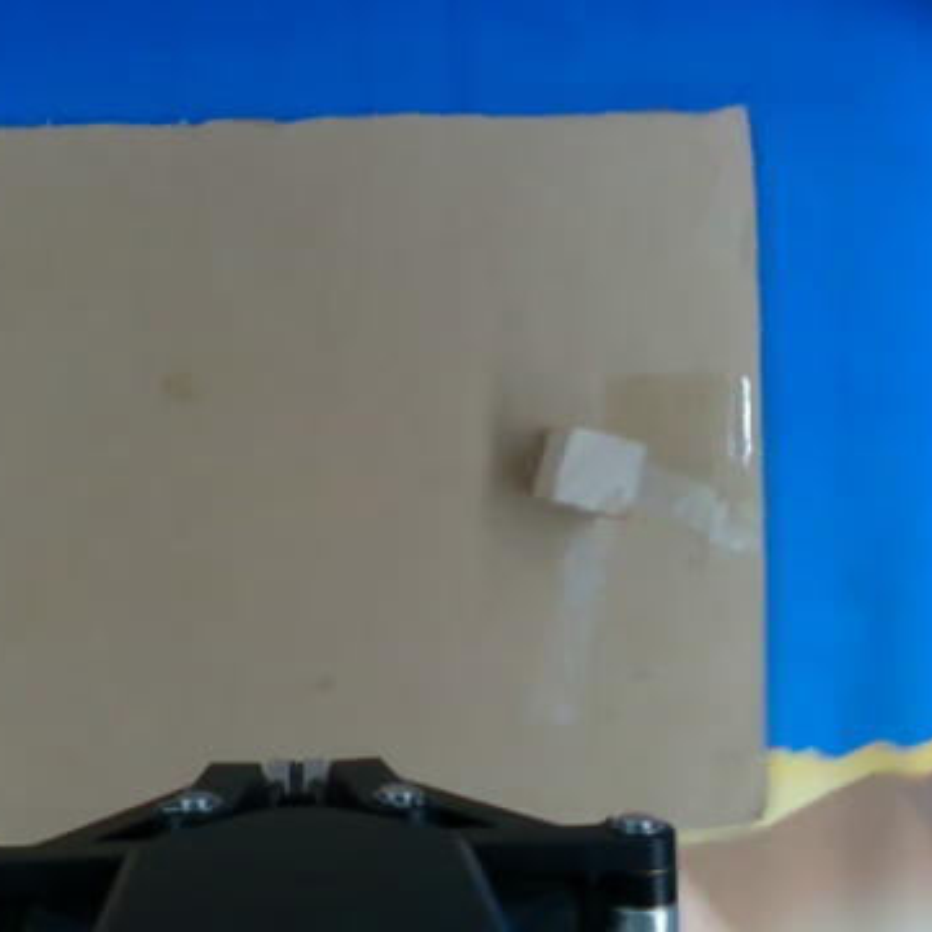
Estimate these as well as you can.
The block is approximately 3.1 cm in width.
Looking through the camera, the block is about 45.8 cm away.
